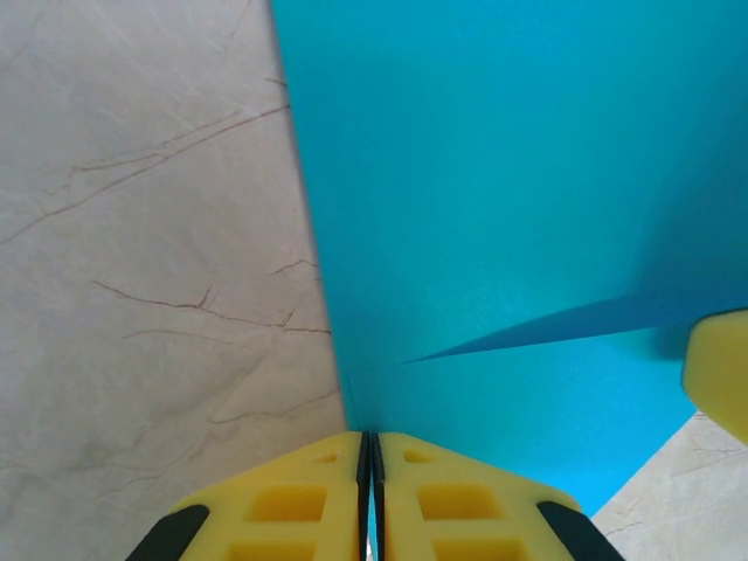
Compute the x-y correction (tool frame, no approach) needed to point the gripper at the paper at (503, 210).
Needs 26 mm to the right and 46 mm up to point at the paper.

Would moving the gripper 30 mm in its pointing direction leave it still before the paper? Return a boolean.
False

